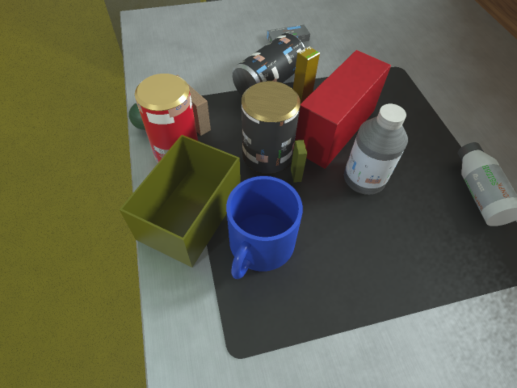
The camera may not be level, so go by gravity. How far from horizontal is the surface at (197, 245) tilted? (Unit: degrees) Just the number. 90
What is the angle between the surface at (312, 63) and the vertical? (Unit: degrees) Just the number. 0
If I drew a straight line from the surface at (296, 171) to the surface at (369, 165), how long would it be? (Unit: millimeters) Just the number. 96
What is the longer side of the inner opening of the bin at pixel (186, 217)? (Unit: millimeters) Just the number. 122
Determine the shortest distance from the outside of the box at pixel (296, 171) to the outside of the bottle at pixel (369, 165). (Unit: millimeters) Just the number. 63
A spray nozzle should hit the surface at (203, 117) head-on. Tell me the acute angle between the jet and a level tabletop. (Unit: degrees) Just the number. 0
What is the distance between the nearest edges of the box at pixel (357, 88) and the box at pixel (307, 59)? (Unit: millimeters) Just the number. 33
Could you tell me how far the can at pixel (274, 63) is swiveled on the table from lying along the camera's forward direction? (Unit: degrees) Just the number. 39
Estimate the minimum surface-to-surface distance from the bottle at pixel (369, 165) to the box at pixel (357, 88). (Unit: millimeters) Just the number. 23
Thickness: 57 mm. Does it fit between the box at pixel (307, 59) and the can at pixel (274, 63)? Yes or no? no
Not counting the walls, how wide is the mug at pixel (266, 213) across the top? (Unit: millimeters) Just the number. 75
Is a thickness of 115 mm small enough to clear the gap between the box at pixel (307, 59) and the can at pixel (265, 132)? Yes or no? no
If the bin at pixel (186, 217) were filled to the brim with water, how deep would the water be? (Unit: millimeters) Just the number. 71
